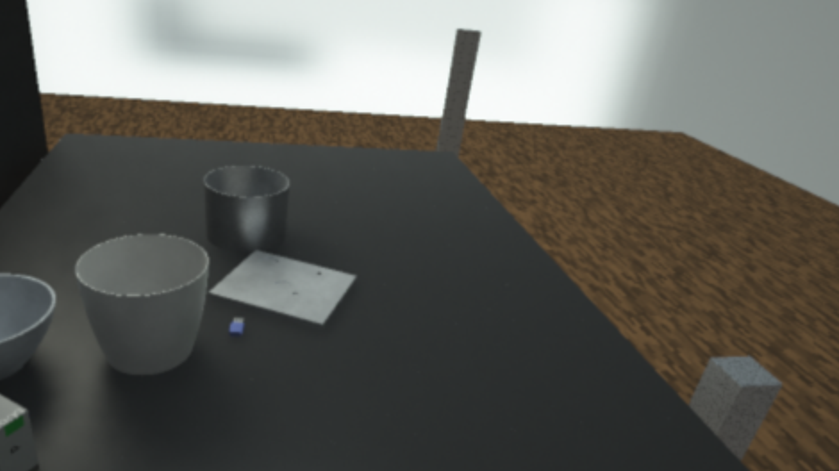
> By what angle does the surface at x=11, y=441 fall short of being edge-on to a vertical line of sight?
0 degrees
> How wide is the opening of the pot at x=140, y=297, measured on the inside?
138 millimeters
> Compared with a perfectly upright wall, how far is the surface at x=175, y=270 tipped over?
8 degrees
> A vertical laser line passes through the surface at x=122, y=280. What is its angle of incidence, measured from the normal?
81 degrees
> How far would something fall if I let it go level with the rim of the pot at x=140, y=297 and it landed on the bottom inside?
116 millimeters
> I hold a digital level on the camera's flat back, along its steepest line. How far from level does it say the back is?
64 degrees
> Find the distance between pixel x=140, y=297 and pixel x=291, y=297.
262 millimeters
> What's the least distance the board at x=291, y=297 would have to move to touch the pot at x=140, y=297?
72 millimeters
